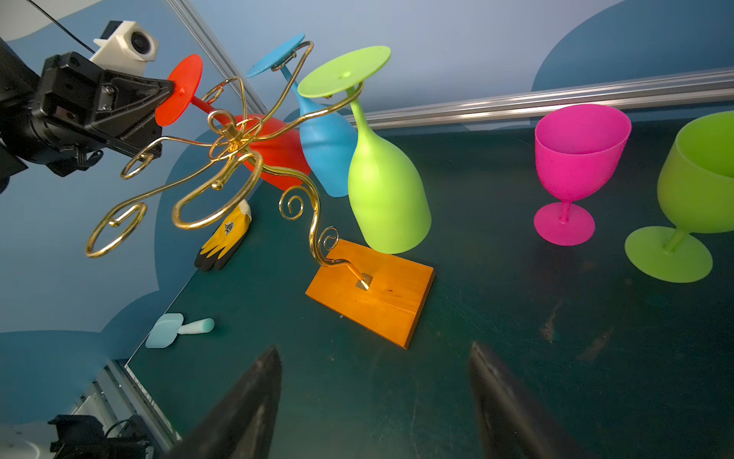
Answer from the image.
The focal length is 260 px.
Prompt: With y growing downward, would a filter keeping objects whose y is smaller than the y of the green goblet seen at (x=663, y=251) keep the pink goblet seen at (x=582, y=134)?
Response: yes

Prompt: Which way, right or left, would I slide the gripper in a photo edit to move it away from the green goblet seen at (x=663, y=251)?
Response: left

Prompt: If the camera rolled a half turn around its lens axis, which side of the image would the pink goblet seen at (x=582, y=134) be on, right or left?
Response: left

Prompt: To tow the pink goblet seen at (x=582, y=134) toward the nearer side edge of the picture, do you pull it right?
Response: yes

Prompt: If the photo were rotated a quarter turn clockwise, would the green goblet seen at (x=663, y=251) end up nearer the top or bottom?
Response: bottom

